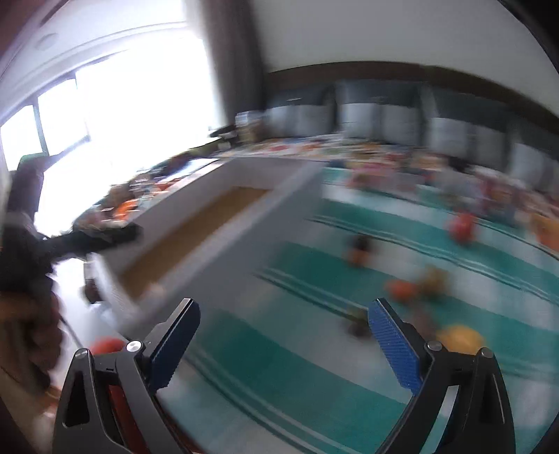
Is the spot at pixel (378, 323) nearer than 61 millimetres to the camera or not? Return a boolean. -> false
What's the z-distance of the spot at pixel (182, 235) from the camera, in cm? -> approximately 46.9 centimetres
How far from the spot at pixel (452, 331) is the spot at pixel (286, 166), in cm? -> approximately 47.7 centimetres
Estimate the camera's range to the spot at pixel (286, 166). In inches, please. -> approximately 20.0 inches
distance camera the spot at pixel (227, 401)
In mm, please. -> approximately 191 millimetres
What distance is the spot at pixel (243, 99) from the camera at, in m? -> approximately 1.546 metres
